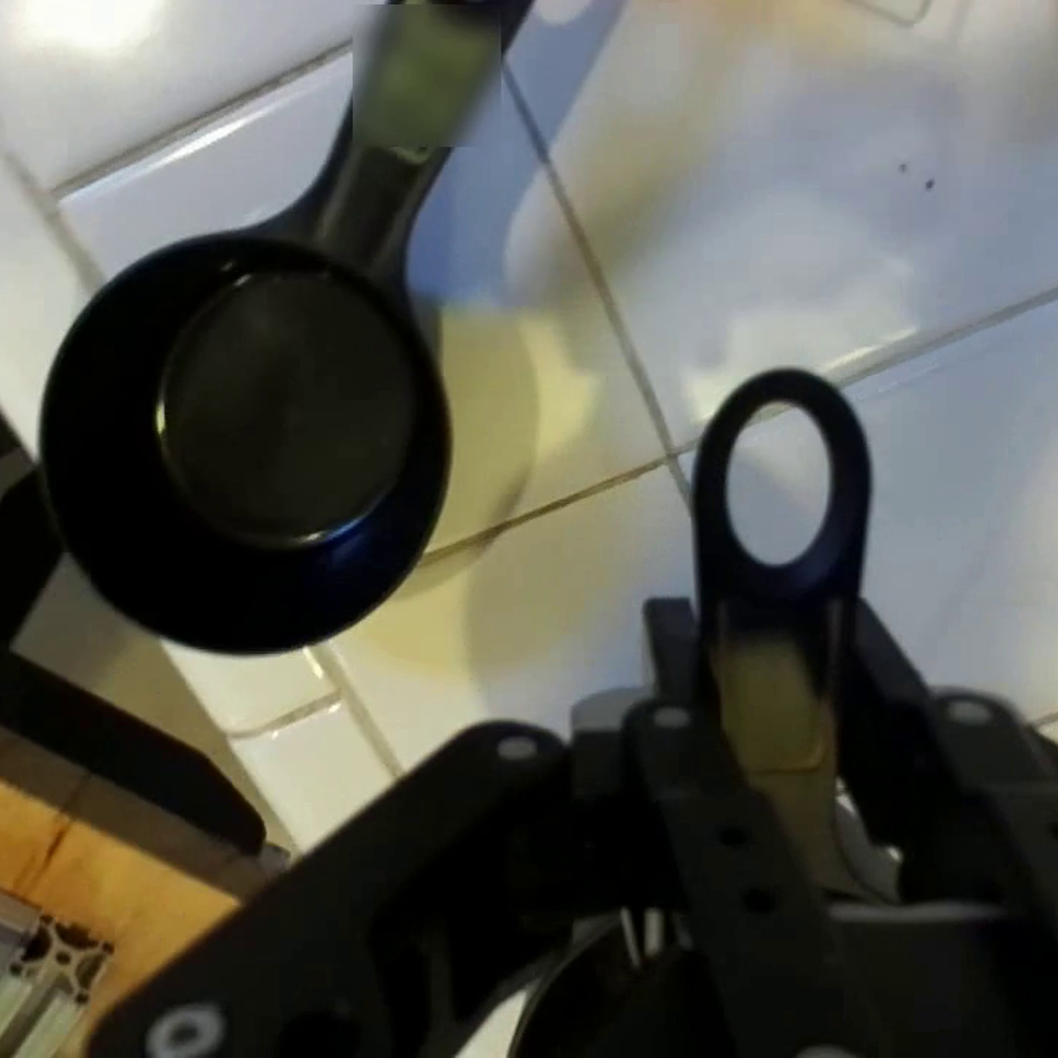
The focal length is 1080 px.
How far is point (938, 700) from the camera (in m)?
0.13
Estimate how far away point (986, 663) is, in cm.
27.8
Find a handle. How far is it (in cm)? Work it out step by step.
Pixel: (440, 41)
Edges: (353, 97), (454, 140)
Size in pixels = sqrt((454 - 353)**2 + (140 - 97)**2) = 110 px
Physical size ~ 1.9 cm
Distance from the camera = focal length * physical size / size in pixels = 1080 * 1.9 / 110 = 18.7 cm
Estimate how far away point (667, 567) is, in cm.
26.6
